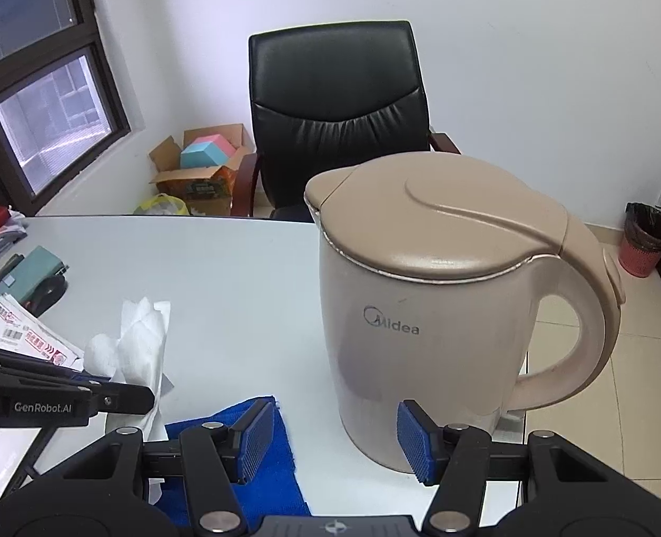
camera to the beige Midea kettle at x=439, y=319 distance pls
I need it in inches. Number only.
7.3
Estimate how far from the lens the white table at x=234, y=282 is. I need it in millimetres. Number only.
529
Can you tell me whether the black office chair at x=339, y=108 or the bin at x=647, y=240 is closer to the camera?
black office chair
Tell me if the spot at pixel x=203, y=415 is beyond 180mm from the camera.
yes
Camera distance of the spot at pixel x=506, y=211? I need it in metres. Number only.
0.185
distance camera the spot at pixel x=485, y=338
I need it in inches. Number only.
7.6
